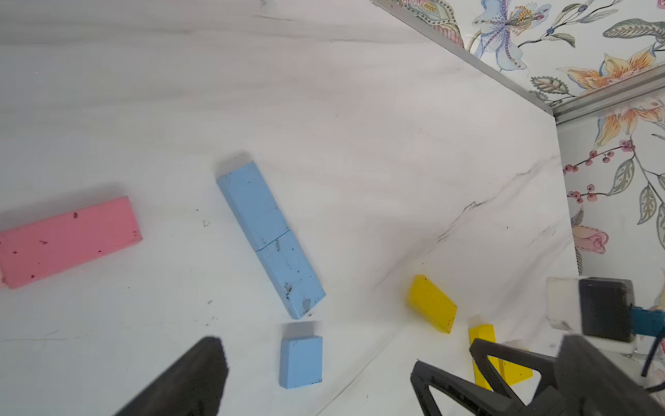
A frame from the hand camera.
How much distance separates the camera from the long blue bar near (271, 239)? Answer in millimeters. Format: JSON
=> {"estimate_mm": 290}
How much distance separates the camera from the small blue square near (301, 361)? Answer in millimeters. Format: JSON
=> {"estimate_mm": 290}
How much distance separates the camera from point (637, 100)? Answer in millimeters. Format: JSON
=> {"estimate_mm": 565}
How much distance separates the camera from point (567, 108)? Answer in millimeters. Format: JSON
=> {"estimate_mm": 664}
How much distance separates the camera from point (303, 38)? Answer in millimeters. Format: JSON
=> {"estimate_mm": 351}
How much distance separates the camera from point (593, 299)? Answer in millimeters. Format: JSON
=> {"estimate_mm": 180}
